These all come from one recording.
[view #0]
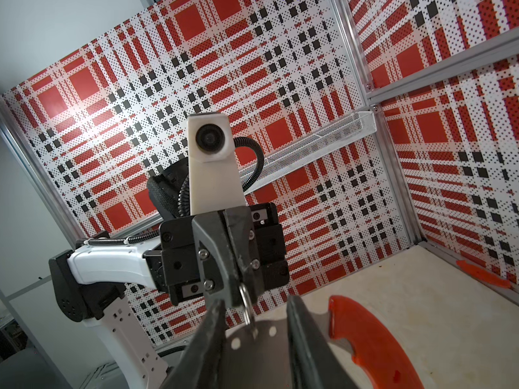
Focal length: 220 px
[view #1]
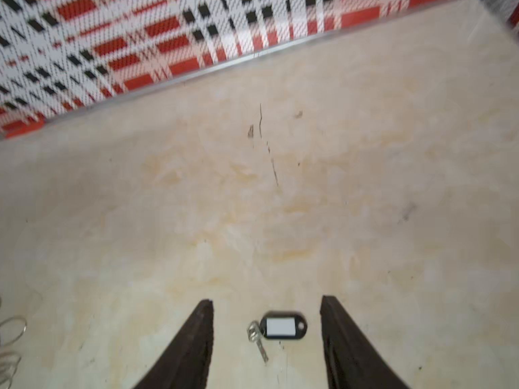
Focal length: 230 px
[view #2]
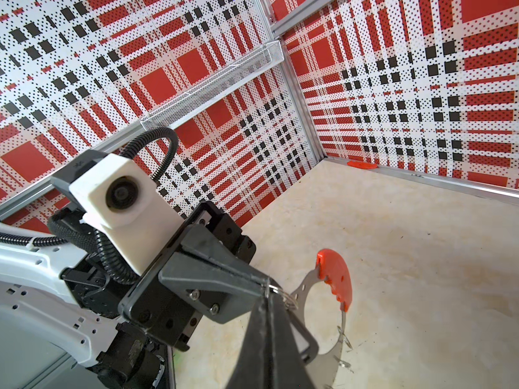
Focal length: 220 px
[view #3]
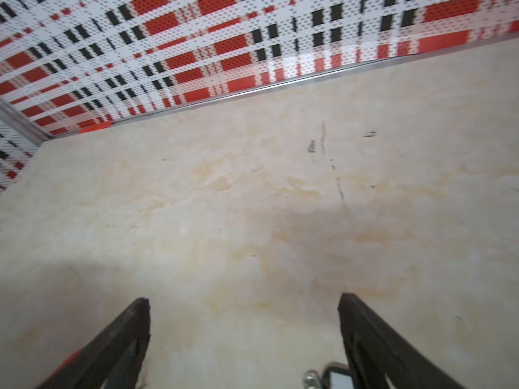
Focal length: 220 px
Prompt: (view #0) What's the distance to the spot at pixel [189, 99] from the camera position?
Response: It's about 66.4 cm away.

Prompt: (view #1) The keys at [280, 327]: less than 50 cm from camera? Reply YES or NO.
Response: YES

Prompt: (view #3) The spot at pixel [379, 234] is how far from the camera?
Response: Close to 23.7 cm.

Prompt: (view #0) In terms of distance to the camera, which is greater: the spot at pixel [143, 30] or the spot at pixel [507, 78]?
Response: Looks like the spot at pixel [143, 30].

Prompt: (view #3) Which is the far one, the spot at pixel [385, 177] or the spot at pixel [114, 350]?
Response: I'd go with the spot at pixel [385, 177].

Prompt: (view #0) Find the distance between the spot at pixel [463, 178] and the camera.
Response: Estimated at 50.2 cm.

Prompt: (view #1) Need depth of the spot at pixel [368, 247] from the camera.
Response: 24.6 cm from the camera.

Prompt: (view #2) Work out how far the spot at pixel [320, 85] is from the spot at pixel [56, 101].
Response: Around 73.0 cm.

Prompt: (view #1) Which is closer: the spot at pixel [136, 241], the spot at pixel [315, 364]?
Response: The spot at pixel [315, 364], it seems.

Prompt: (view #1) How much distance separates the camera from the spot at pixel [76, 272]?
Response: 34.1 cm or so.

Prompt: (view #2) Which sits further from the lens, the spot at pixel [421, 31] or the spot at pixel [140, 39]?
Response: The spot at pixel [140, 39] lies farther out.

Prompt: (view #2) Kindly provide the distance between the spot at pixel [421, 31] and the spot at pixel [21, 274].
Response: Just about 73.4 cm.

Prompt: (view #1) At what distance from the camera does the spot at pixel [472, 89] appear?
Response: About 28.1 cm.

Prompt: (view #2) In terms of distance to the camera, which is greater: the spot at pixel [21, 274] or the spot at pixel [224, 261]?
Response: I think the spot at pixel [21, 274].

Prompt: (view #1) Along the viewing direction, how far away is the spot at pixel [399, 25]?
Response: About 35.5 cm.

